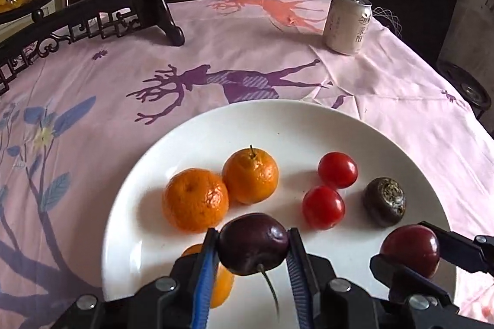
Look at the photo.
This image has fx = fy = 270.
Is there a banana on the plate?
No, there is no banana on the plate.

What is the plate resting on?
A table with a patterned pink tablecloth

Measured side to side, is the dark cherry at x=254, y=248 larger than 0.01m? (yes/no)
yes

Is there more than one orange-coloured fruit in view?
Yes, there is more than one.

